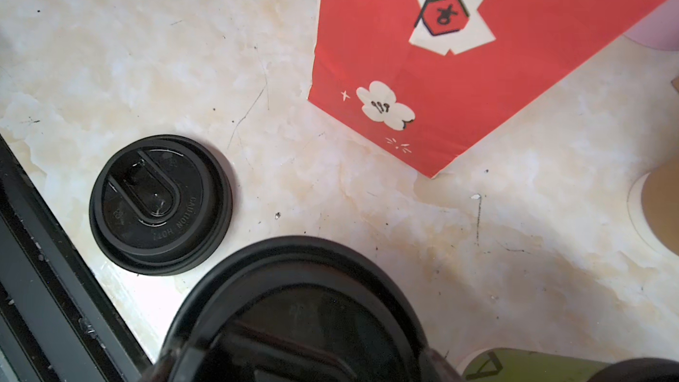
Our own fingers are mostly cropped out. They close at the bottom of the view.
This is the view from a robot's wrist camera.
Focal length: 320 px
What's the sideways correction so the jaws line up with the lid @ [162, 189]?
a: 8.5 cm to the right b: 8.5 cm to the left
b: 8.5 cm to the left
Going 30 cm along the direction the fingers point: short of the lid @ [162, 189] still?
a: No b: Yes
a: No
